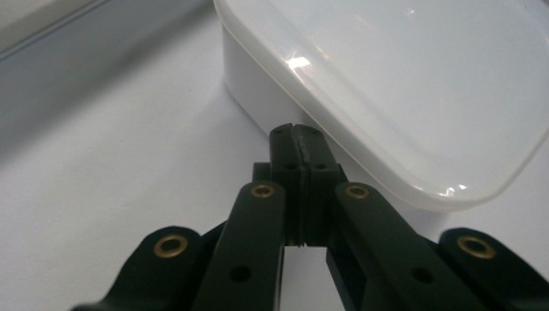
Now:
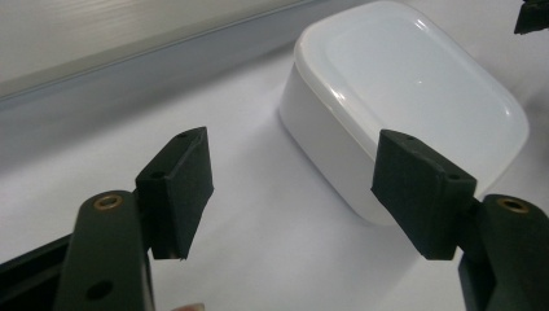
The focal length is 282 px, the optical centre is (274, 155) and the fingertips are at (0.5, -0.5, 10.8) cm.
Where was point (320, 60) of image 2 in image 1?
[261, 5]
